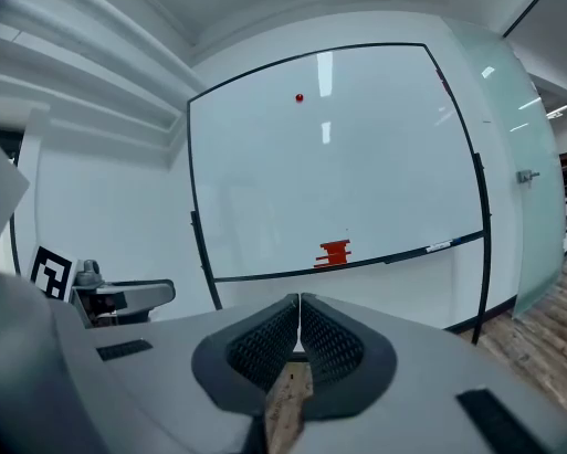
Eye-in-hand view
Input: Need depth of the spot at pixel 313,146 from the camera. Reply in plain English.
Output: The camera is 54 cm from the spot at pixel 313,146.
Input: Estimate how far from the lens the spot at pixel 201,107 is. Reply in plain English.
Output: Its depth is about 64 cm.
Input: How far off is the magnet located at 301,98 from whoever took this picture? Reply in plain English.
Output: Somewhere near 52 cm.
